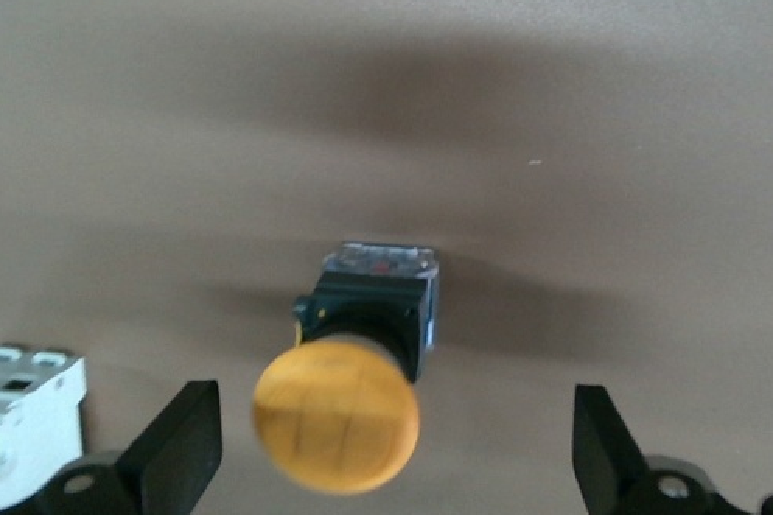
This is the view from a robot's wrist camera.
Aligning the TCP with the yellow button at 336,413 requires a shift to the left.
